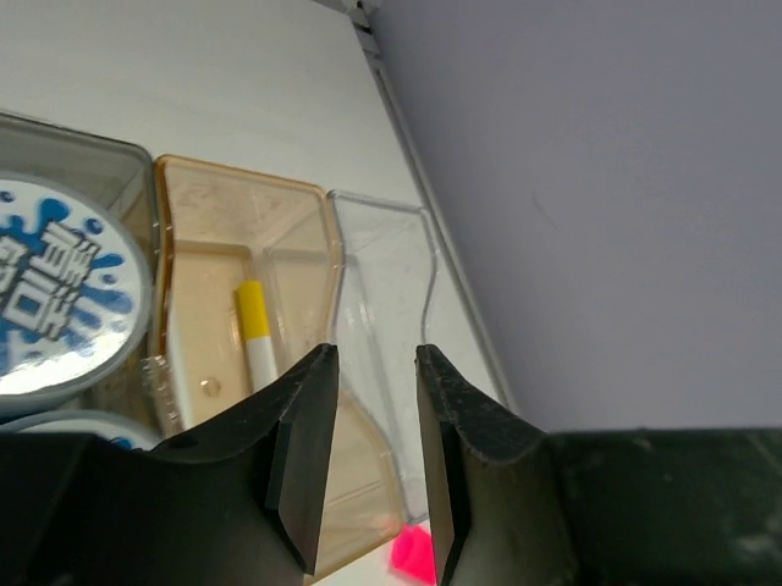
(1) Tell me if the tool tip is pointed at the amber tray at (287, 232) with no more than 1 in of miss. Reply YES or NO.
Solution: NO
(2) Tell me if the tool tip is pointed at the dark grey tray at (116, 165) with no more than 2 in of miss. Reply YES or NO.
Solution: NO
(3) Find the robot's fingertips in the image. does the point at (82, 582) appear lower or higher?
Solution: lower
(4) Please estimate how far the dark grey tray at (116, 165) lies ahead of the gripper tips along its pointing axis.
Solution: ~5.2 cm
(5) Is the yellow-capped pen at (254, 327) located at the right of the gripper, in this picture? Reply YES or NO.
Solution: NO
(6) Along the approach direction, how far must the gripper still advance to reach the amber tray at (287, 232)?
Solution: ~10.0 cm
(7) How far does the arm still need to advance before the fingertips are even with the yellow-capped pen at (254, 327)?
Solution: ~5.8 cm
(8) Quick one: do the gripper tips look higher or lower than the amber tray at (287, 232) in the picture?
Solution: lower
